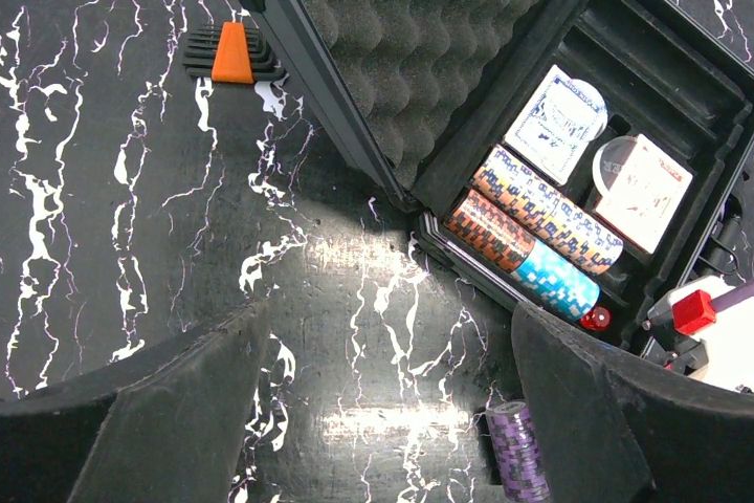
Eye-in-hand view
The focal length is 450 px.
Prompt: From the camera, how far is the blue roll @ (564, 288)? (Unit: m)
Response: Approximately 0.357m.

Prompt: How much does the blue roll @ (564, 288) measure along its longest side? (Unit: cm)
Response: About 6.6cm.

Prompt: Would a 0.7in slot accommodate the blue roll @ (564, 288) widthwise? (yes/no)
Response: no

